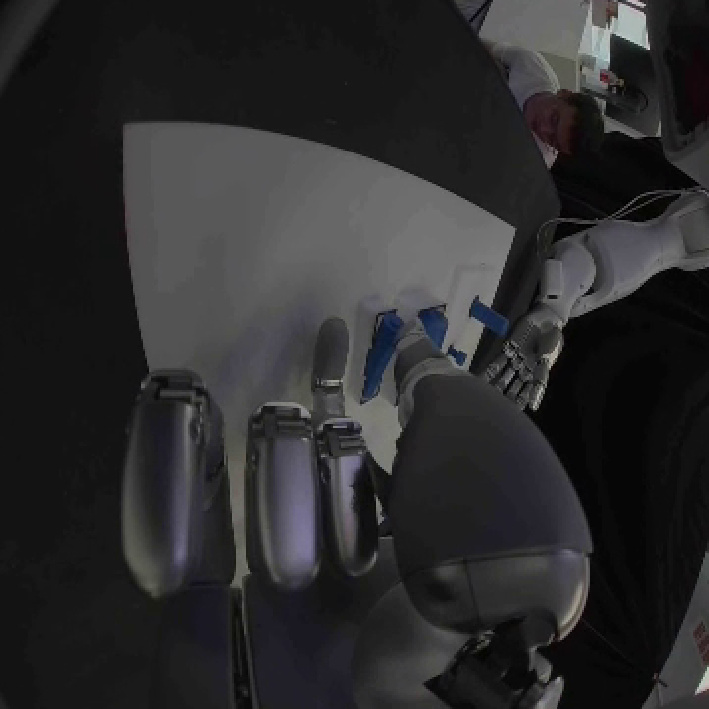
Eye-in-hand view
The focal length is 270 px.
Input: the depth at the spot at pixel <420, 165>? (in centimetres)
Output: approx. 15 centimetres
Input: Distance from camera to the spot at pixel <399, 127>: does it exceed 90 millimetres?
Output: yes
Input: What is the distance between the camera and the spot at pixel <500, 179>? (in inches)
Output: approx. 9 inches
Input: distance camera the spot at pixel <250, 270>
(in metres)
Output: approx. 0.11 metres
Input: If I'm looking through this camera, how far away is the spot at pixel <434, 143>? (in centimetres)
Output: approx. 15 centimetres
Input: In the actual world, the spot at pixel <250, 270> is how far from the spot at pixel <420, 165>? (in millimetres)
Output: approx. 117 millimetres
